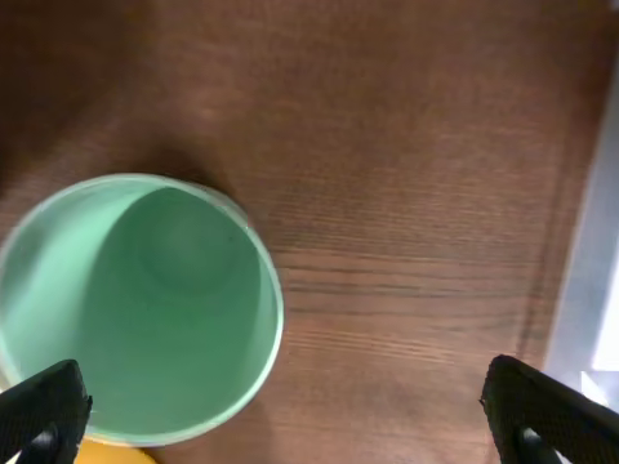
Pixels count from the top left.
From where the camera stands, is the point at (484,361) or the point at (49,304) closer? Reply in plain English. In this photo, of the point at (484,361) and the point at (49,304), the one closer to the camera is the point at (49,304).
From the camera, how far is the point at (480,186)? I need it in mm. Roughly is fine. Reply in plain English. The point at (480,186) has a depth from the camera of 196 mm.
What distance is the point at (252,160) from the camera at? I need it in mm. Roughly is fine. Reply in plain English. From the lens, the point at (252,160) is about 187 mm away.
